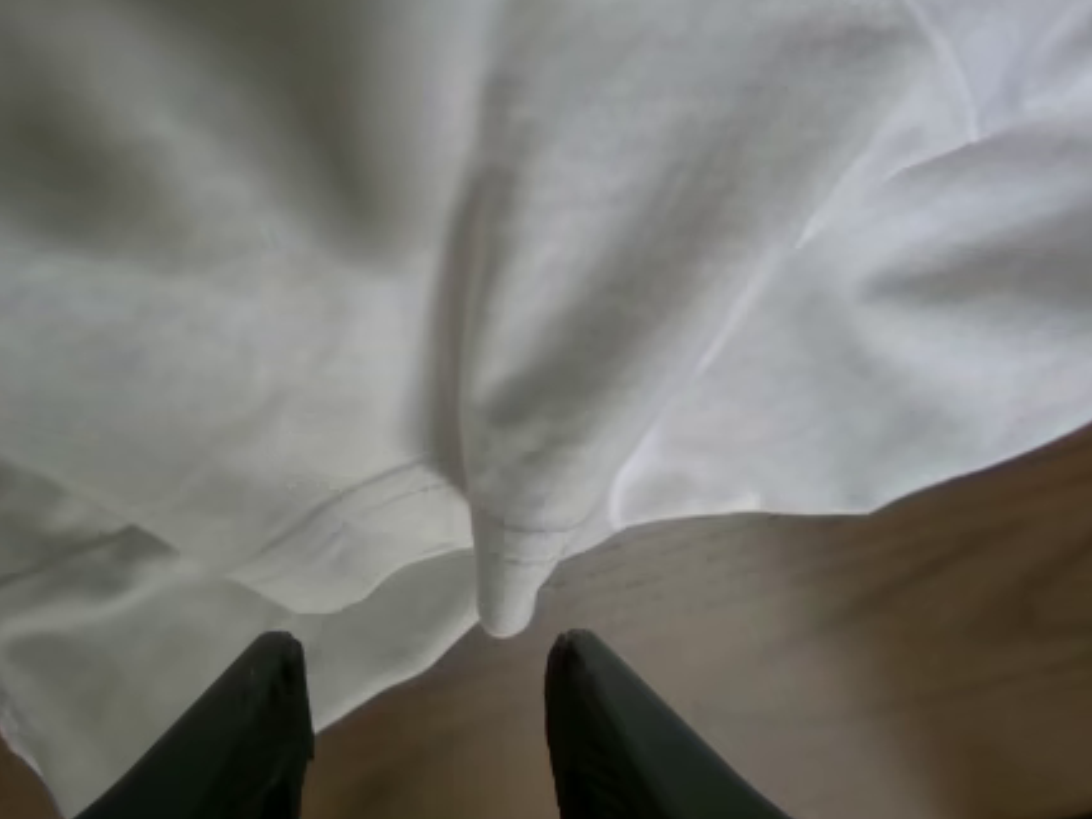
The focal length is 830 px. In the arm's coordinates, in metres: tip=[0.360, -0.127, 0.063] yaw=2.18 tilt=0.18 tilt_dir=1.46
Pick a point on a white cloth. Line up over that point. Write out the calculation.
White cloth: at (312, 264)
Where the gripper would land: (370, 343)
Error right in the picture ≈ -0.010 m
Error up in the picture ≈ 0.017 m
Picture right, in the arm's axes = (cos(yaw), sin(yaw)) = (cos(2.18), sin(2.18)) = (-0.572, 0.820)
Picture up, in the arm's axes = (-sin(yaw), cos(yaw)) = (-0.820, -0.572)
Move = error right × picture right + error up × picture up = -0.010 × (-0.572, 0.820) + 0.017 × (-0.820, -0.572) = (-0.008, -0.018) m
New position = tip + move = (0.360, -0.127) + (-0.008, -0.018) = (0.352, -0.145) m
Length of the move = √((-0.008)² + (-0.018)²) = 0.01970 m
Lined up to begin with (within 0.02 m)? 0.01970 < 0.02, so yes
